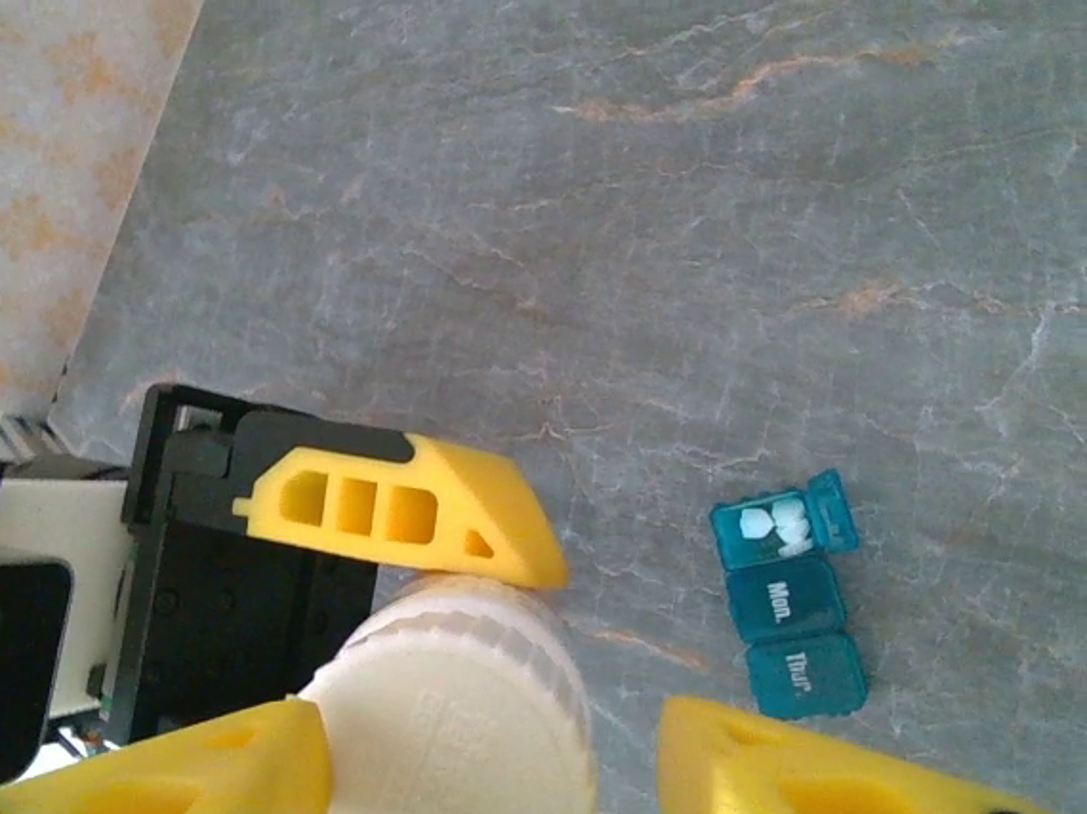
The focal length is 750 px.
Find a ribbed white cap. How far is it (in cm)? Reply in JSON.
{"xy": [452, 700], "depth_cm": 9.0}
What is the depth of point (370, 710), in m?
0.091
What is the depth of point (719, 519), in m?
0.307
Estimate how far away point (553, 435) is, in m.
0.375
